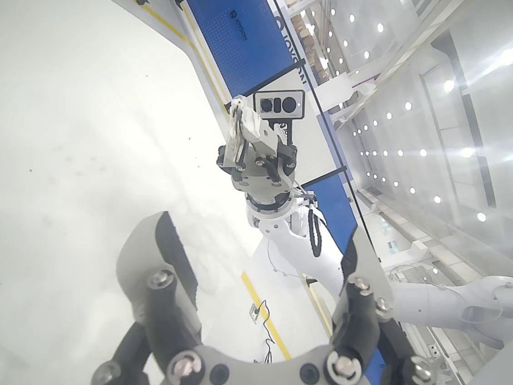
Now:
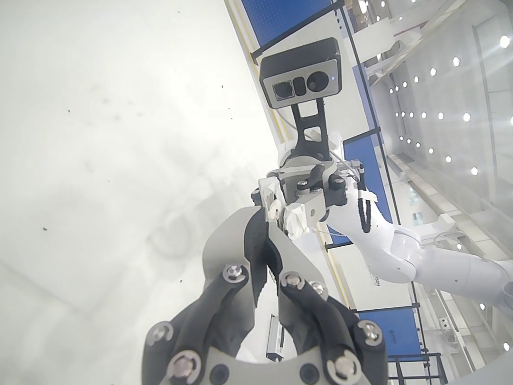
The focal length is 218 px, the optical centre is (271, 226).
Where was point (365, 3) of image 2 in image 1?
[326, 60]
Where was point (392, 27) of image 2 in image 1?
[350, 80]
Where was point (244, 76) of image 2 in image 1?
[213, 128]
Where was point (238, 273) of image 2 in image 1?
moved
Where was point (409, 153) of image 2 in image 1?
[377, 187]
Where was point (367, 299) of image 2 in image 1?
hidden
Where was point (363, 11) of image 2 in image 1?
[324, 67]
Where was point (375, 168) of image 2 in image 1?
[345, 203]
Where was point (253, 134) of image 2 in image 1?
[222, 179]
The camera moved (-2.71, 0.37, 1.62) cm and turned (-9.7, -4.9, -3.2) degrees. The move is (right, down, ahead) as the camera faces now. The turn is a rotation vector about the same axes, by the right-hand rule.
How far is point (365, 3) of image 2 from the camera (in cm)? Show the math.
In image 1: (326, 60)
Lens distortion: too large to triangulate
Depth ≈ 459.1 cm
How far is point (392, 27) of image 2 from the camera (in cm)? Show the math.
In image 1: (350, 80)
Lens distortion: too large to triangulate
Depth ≈ 458.4 cm
